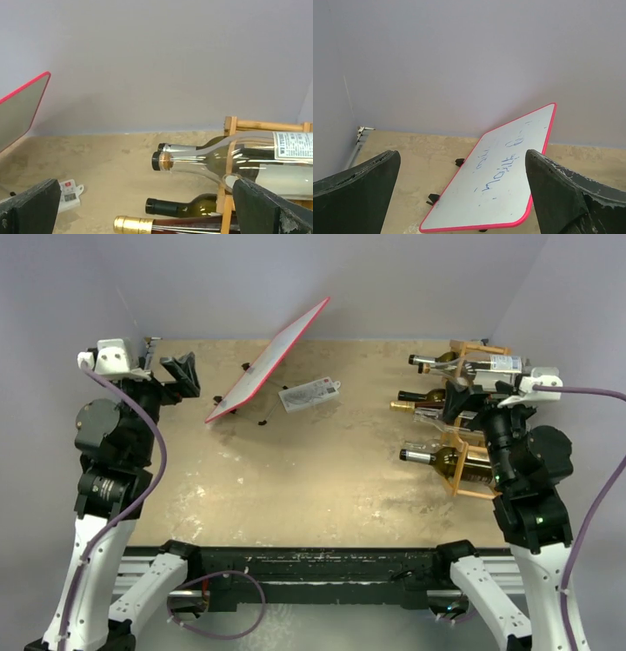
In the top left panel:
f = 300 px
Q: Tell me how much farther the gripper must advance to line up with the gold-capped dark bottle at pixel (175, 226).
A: 10.0 cm.
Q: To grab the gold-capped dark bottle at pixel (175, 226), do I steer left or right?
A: Right.
